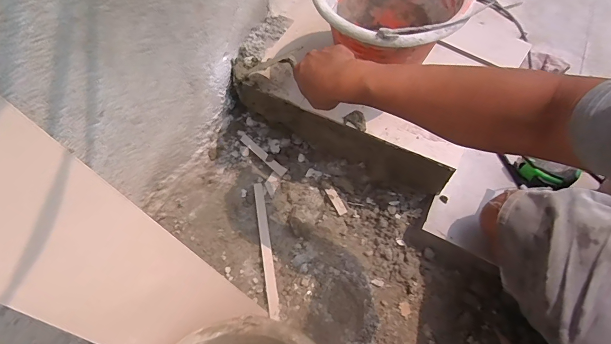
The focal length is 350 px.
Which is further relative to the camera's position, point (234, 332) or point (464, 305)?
point (464, 305)

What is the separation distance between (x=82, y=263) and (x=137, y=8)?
1.085 ft

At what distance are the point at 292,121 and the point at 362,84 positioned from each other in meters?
0.327

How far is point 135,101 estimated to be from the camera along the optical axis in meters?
0.535

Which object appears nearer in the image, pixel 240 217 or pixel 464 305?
pixel 464 305

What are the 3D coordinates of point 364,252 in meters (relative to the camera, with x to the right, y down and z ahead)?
(0.115, 0.156, 0.674)

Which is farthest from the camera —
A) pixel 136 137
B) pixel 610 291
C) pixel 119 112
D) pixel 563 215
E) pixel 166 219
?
pixel 166 219

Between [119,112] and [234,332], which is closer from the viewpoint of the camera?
[234,332]

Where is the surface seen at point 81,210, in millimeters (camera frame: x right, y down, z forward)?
(-242, 41, 375)

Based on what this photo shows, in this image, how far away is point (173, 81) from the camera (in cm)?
58.6

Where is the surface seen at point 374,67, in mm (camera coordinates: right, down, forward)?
(80, -122, 404)

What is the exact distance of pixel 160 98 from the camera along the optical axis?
0.577 metres

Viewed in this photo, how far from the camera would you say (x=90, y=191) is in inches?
14.82

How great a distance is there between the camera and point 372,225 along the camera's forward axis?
69.8 centimetres

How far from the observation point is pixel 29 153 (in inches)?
13.06

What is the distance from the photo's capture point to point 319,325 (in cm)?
61.3

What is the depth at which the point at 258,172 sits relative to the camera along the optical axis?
767 mm

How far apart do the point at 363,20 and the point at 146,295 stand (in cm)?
61.3

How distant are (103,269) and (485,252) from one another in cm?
58.3

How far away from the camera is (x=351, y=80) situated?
1.339ft

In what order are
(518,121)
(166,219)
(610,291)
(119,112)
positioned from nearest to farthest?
(518,121) → (610,291) → (119,112) → (166,219)

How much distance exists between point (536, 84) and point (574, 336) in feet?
0.934

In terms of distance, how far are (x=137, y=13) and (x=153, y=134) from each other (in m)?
0.200
